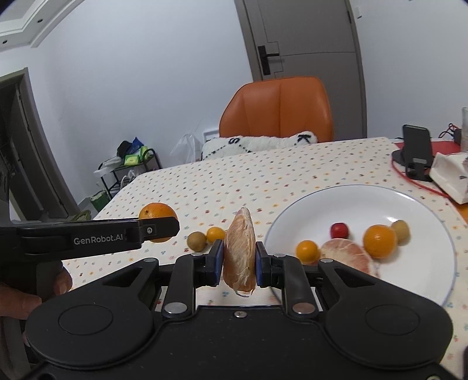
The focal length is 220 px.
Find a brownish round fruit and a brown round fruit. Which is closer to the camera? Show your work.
Brownish round fruit: pixel (400, 229), depth ≈ 19.3 cm
Brown round fruit: pixel (196, 241), depth ≈ 27.5 cm
Comparison: 19.3 < 27.5
Answer: brownish round fruit
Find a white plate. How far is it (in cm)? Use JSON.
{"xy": [351, 201], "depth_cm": 25.8}
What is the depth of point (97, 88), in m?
1.622
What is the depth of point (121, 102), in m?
1.694
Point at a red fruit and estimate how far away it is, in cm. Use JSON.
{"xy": [339, 230], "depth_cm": 22.3}
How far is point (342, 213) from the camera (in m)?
0.258
